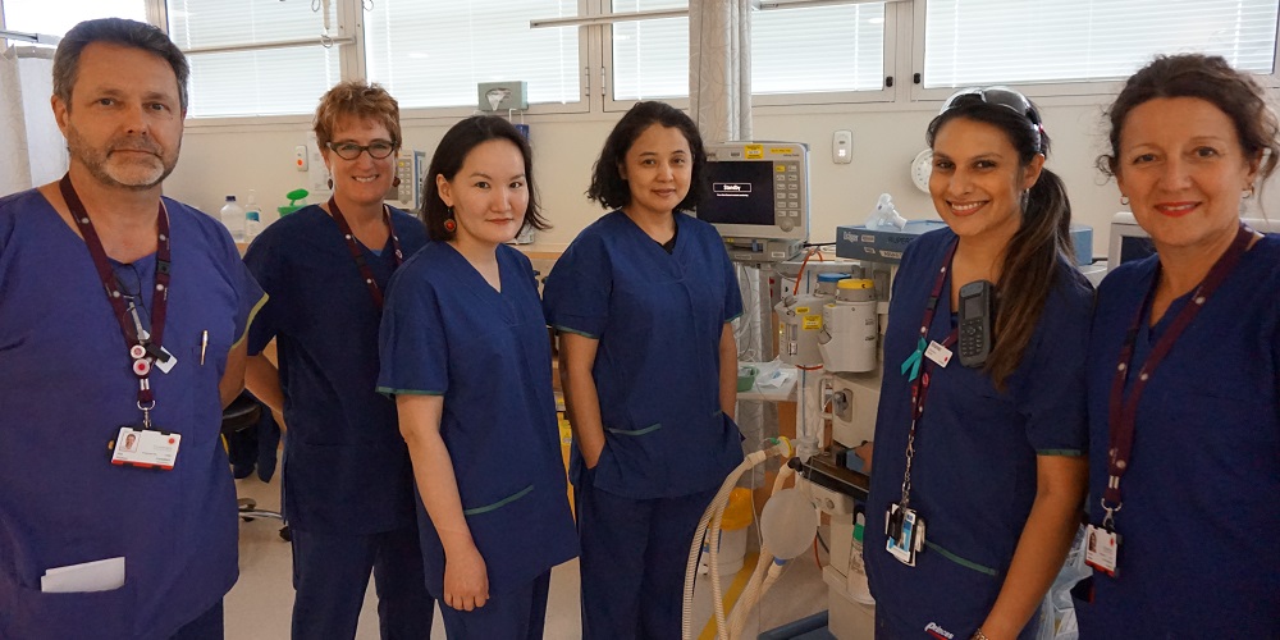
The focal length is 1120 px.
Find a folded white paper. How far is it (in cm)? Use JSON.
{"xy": [85, 577], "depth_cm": 156.0}
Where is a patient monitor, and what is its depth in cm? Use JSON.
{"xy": [758, 199], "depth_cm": 258.6}
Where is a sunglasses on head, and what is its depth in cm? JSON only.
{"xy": [993, 99], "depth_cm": 161.3}
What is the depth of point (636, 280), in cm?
210.4
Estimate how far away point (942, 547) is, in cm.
162.8
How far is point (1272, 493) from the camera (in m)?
1.36
